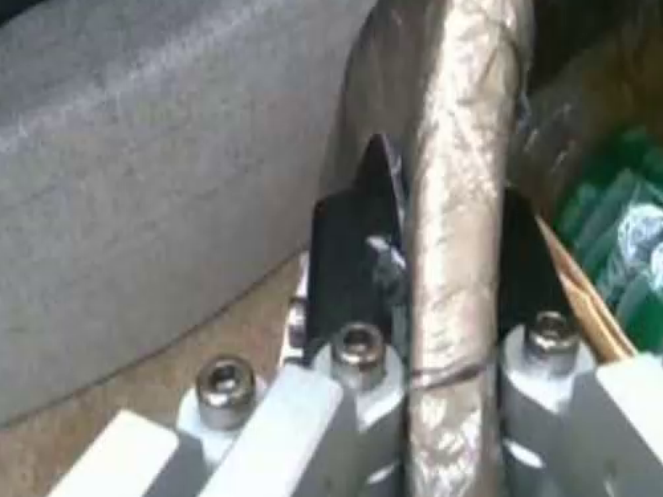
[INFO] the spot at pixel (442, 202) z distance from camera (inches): 4
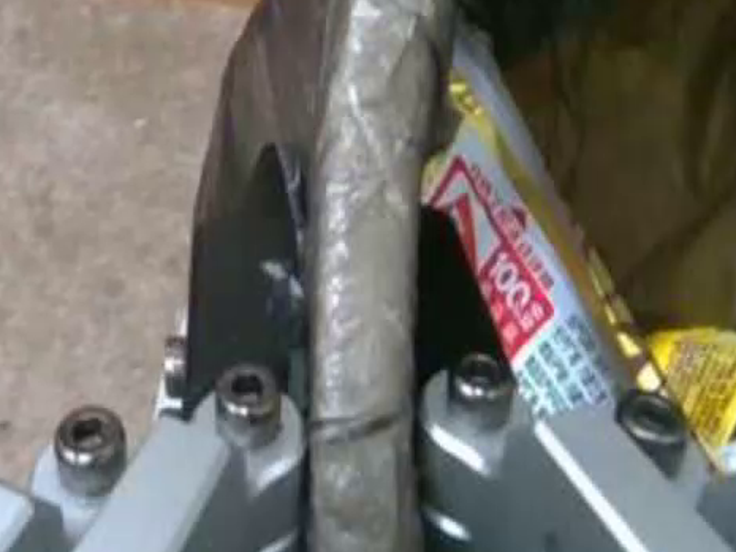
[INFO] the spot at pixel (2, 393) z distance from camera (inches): 16
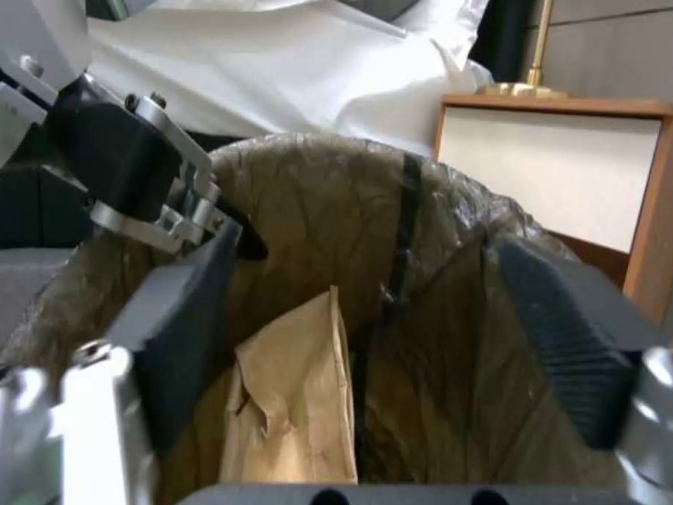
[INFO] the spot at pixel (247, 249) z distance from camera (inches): 9
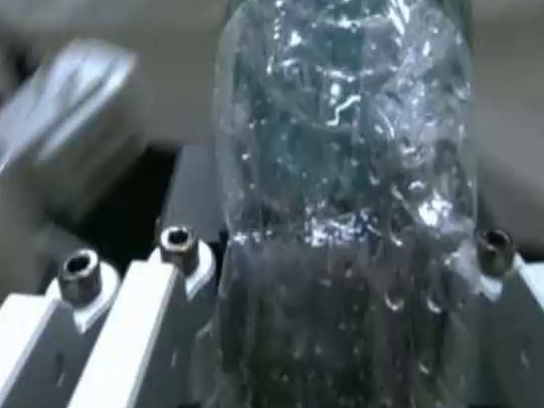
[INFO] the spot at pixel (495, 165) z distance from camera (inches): 12
